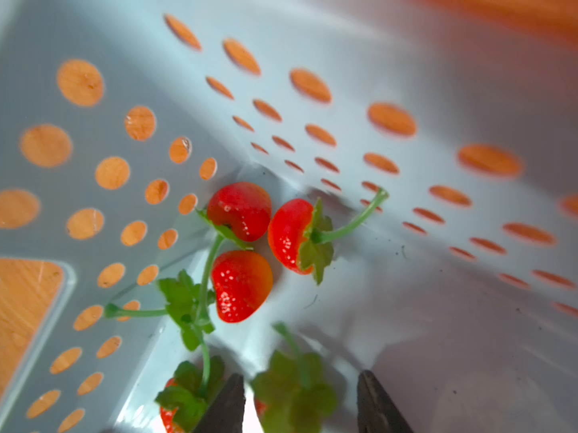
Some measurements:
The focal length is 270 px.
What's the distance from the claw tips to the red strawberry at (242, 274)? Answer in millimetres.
44 mm

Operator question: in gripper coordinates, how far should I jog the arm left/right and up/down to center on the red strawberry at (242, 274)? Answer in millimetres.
23 mm to the left / 30 mm up

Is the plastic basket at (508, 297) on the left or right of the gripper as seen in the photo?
right

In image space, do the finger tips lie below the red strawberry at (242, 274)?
yes

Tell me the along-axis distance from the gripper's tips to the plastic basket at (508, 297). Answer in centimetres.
1.3 cm

